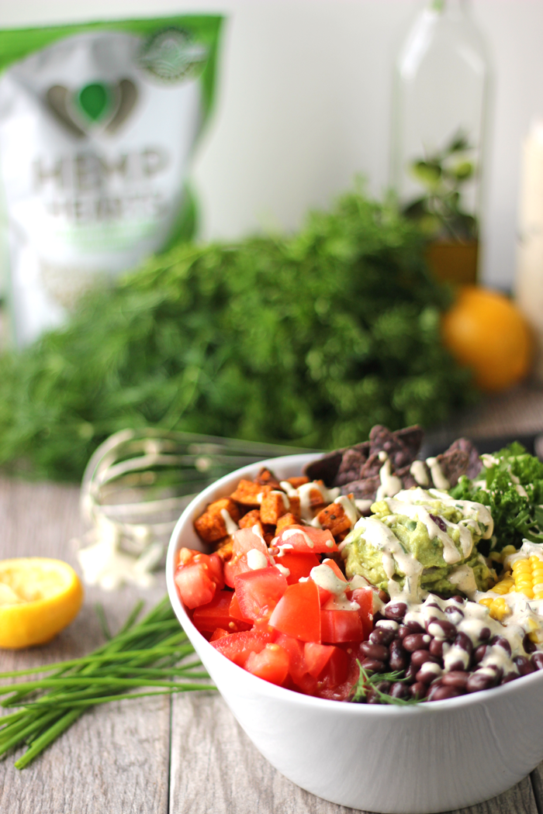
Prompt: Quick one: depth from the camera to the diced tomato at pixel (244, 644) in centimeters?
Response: 49.0 centimeters

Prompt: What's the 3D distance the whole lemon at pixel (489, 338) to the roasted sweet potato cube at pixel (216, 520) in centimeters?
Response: 36.4 centimeters

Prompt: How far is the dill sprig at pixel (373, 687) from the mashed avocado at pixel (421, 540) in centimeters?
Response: 7.1 centimeters

